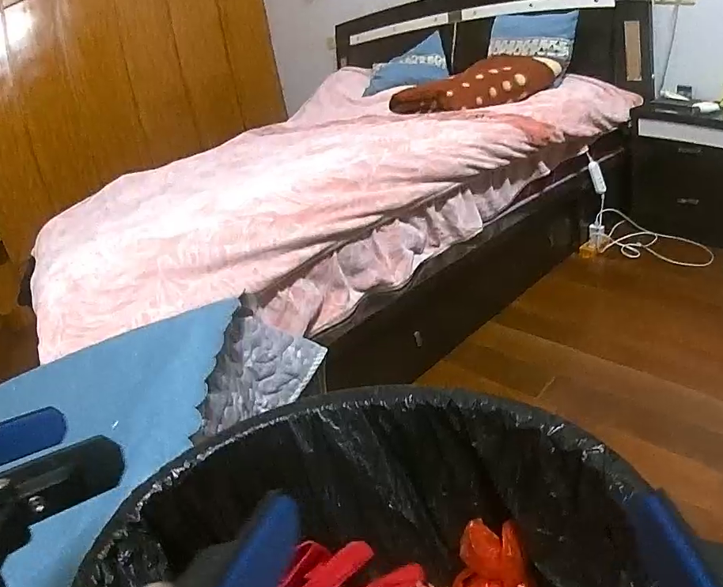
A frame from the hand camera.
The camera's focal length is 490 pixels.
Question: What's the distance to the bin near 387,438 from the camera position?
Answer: 31.0 centimeters

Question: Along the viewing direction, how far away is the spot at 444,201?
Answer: 110.7 centimeters

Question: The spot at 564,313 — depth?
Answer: 122.6 centimeters

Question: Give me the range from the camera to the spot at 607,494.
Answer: 19.7 centimeters

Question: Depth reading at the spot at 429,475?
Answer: 30.2 centimeters

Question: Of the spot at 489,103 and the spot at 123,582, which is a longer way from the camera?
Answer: The spot at 489,103

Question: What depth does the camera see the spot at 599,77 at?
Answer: 164.4 centimeters

